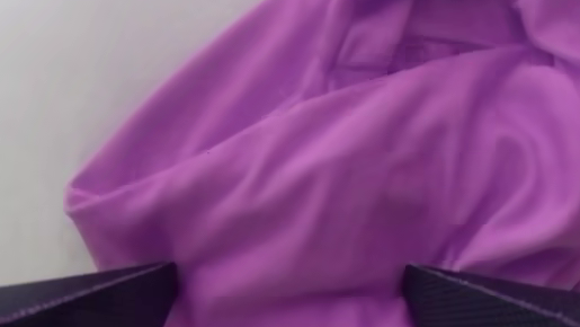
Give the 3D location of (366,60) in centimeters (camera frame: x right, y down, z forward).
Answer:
(2.6, -3.5, 12.8)

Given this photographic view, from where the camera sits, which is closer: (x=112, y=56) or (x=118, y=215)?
(x=118, y=215)

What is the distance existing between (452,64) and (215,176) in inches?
3.26

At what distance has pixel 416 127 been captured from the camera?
0.347ft

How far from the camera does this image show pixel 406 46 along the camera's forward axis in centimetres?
13.7

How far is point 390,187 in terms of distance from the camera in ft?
0.333

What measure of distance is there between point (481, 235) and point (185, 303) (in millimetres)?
87

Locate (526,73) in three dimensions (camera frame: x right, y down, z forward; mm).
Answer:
(88, -34, 124)

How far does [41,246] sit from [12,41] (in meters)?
0.087

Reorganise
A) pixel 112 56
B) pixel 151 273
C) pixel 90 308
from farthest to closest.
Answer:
pixel 112 56 → pixel 151 273 → pixel 90 308

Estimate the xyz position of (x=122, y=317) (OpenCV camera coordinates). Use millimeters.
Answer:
(-36, 33, 74)

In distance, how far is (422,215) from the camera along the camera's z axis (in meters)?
0.104

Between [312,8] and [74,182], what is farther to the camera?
[312,8]

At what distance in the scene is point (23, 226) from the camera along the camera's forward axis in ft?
0.369

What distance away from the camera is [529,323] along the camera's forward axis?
51mm

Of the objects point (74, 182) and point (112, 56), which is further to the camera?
point (112, 56)

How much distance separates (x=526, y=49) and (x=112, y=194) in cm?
16.5

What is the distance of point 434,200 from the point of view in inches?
4.11

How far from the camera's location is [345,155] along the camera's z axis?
100 millimetres

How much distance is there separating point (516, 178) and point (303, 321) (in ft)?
0.248

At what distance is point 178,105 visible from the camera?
5.04 inches

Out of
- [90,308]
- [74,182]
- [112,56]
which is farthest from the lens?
[112,56]
